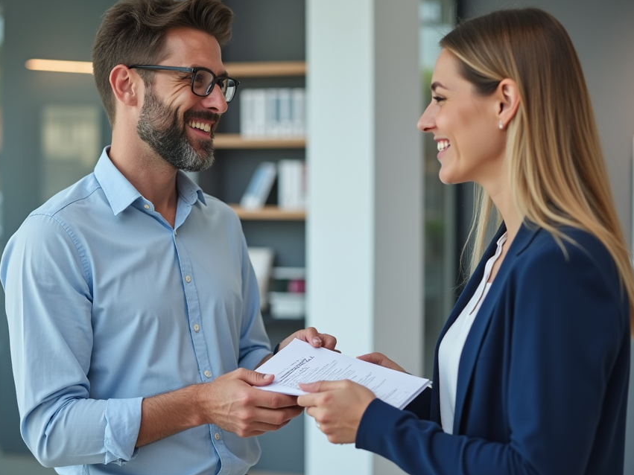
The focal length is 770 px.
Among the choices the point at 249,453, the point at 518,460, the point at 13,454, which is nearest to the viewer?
the point at 518,460

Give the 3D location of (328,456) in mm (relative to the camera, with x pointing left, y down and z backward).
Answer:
(-45, 893, -3139)

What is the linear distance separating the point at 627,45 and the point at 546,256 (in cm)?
427

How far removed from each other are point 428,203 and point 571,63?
3.57 metres

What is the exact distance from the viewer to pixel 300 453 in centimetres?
518

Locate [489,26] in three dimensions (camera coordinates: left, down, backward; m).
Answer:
(-0.32, -0.39, -1.42)

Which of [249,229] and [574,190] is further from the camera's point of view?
[249,229]

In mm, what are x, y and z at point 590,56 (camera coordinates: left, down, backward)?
(-1749, -1156, -5008)

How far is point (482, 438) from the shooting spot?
1.29m

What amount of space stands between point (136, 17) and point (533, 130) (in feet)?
3.09

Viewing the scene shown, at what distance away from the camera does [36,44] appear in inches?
154

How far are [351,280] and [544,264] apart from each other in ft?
6.27

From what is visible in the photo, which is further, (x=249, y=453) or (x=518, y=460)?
(x=249, y=453)

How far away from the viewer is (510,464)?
119 cm

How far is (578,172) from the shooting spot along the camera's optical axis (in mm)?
1362

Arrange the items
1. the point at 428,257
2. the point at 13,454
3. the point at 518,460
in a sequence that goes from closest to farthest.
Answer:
the point at 518,460, the point at 13,454, the point at 428,257

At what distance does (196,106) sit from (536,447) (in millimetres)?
1081

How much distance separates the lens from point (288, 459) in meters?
5.20

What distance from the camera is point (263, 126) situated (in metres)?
5.00

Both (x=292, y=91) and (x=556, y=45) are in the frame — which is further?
(x=292, y=91)

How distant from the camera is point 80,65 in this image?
4203 millimetres

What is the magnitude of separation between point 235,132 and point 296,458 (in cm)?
224

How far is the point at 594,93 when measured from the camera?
501cm
